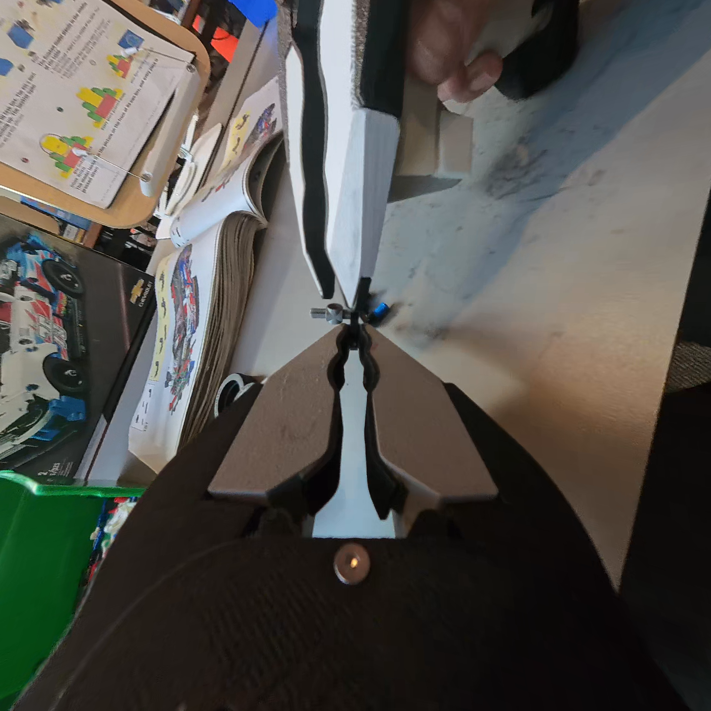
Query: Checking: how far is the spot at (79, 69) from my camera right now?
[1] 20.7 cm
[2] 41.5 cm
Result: 2
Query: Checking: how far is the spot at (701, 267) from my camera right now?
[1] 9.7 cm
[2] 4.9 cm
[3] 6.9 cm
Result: 1
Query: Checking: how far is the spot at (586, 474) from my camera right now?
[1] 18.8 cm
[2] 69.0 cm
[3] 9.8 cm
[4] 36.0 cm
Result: 3
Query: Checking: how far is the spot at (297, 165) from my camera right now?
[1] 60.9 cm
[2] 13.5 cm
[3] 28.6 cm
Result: 2
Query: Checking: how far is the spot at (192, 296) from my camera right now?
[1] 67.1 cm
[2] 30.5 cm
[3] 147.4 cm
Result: 2
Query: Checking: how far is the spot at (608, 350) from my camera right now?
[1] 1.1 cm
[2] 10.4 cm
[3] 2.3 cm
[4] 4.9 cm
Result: 2
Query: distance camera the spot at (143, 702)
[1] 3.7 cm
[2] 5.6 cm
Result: 1
